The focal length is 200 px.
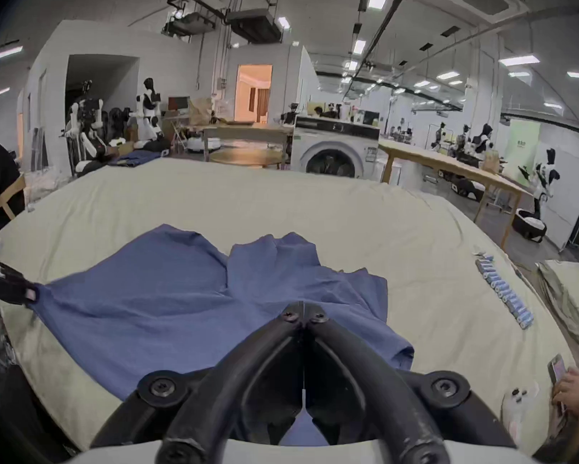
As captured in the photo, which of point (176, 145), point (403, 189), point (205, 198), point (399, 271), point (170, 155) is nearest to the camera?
point (399, 271)

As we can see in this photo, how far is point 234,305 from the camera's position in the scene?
0.292m

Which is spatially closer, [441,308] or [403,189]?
[441,308]

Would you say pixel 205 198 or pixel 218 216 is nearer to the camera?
pixel 218 216

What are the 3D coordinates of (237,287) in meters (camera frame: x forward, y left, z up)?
(0.319, 0.084, -0.090)

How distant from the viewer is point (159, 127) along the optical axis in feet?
9.935

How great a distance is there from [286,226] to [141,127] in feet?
13.555

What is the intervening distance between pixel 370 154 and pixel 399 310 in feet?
3.890

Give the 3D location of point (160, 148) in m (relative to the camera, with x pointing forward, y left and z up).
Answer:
(3.022, 2.377, 1.451)

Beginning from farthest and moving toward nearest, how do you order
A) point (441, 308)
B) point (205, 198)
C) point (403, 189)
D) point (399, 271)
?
point (403, 189)
point (205, 198)
point (399, 271)
point (441, 308)

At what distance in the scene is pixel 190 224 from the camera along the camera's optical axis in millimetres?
484

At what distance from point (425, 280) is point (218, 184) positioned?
0.731 metres

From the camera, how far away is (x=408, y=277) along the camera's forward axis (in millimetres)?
379

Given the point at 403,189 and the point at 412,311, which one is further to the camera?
the point at 403,189

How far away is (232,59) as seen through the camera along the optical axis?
182.12 inches

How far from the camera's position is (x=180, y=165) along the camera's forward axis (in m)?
0.931

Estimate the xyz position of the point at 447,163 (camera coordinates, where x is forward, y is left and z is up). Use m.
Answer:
(1.097, -1.111, 0.467)

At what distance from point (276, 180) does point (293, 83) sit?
19.033 feet

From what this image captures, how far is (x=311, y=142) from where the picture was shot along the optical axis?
1.264 metres

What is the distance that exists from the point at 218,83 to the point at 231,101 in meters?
0.745

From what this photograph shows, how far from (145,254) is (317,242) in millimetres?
377

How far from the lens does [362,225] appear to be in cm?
55.0

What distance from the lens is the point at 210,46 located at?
3949mm
